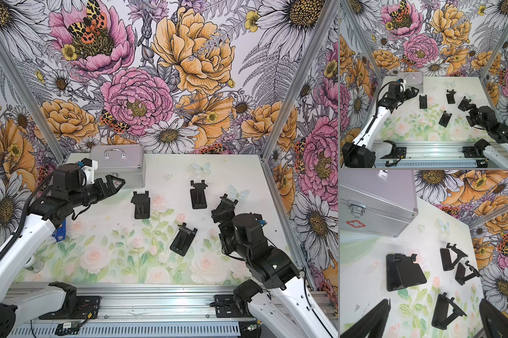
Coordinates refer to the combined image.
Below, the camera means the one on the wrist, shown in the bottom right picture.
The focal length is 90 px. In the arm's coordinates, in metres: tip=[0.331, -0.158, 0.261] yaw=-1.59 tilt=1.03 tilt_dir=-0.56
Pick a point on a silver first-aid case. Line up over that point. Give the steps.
Silver first-aid case: pixel (359, 206)
Where the gripper would land: (378, 293)
Offset right in the image ≈ -0.089 m
Offset up in the image ≈ 0.164 m
Image right, in the arm's axes = (cos(yaw), sin(yaw)) = (cos(-1.59), sin(-1.59)) = (-0.019, -1.000)
Image up, in the arm's axes = (-sin(yaw), cos(yaw)) = (1.000, -0.019)
Move = offset right * image right + offset up * image up = -0.089 * (-0.019, -1.000) + 0.164 * (1.000, -0.019) = (0.166, 0.086) m
Target = tip + move = (0.331, -0.158) + (0.166, 0.086) = (0.497, -0.072) m
Length of the move = sqrt(0.166^2 + 0.086^2) = 0.187 m
Lined up before the move (within 0.02 m)? 0.187 >= 0.02, so no
